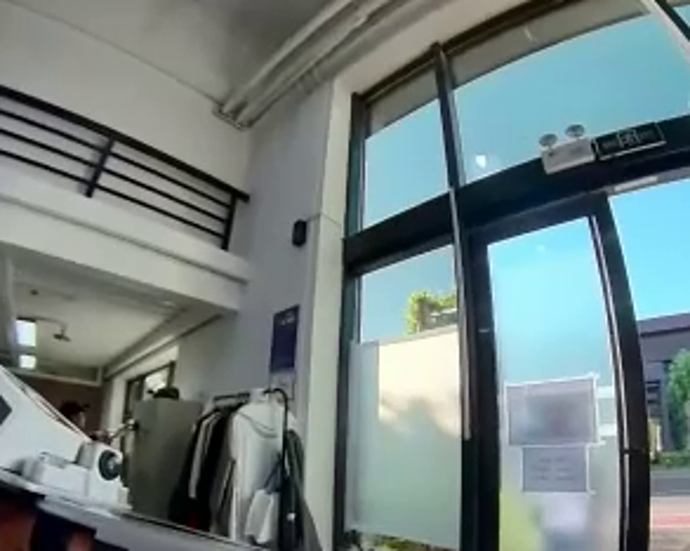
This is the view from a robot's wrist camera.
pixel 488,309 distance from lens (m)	1.71
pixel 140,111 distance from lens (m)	2.83
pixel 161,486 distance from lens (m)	2.14
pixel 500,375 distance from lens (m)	1.55
